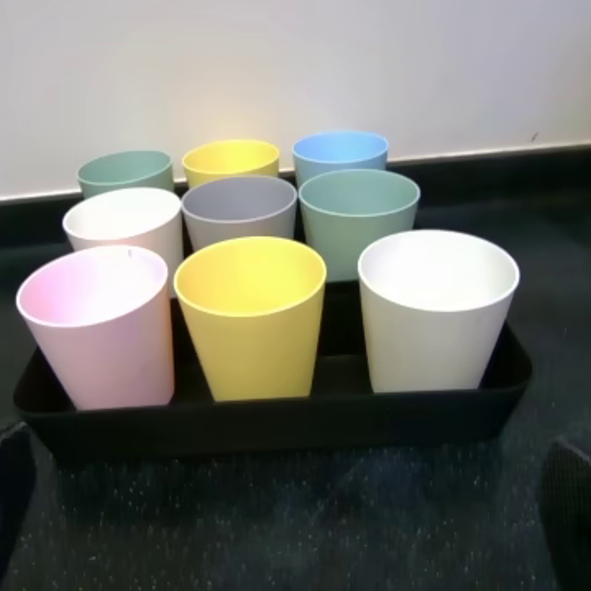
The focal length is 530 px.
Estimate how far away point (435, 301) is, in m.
0.29
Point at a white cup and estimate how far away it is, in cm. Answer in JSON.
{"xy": [439, 276], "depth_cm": 28.7}
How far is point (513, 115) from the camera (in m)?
0.47
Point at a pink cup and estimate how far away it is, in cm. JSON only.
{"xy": [92, 296], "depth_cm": 31.2}
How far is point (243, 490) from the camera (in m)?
0.26
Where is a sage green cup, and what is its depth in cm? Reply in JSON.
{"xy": [370, 220], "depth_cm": 31.7}
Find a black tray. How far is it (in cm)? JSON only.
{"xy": [343, 417], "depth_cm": 26.8}
